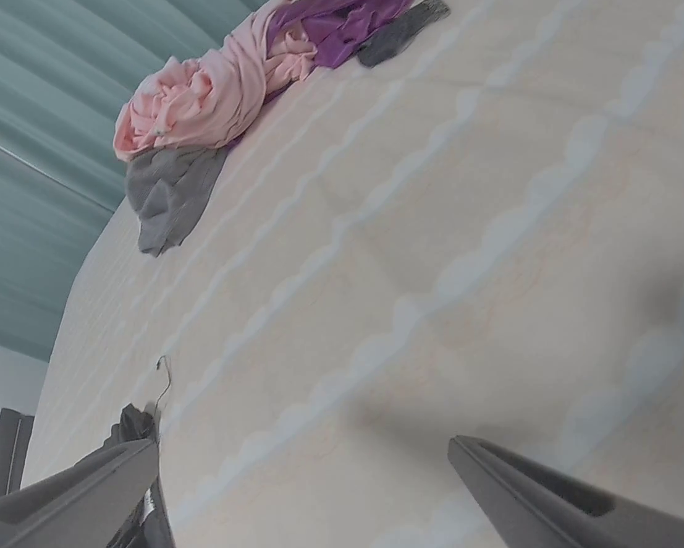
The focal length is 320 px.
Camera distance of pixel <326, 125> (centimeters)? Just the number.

27.2

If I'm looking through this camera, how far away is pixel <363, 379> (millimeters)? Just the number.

143

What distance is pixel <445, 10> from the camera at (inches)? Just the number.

9.3

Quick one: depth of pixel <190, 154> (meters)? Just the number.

0.384

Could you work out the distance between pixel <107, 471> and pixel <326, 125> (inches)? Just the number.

11.2

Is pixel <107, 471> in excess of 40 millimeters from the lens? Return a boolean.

True

